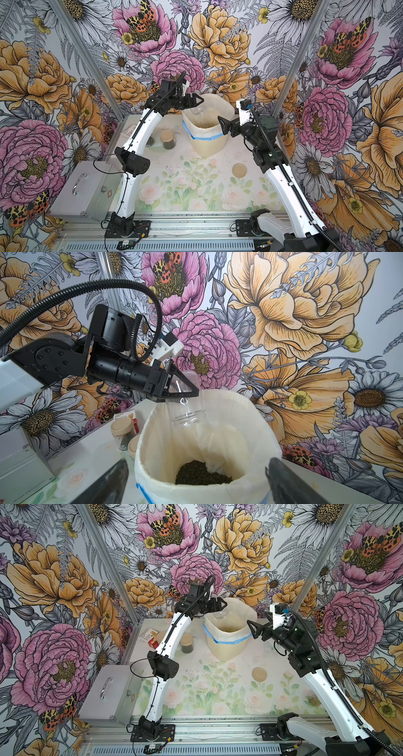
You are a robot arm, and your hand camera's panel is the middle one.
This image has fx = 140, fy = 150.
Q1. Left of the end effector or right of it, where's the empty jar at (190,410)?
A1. Left.

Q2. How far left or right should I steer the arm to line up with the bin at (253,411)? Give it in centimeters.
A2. 12.2 cm to the right.

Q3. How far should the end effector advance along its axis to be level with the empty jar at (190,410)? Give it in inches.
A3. 7.3 in.

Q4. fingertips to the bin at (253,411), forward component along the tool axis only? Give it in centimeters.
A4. 19.8 cm.

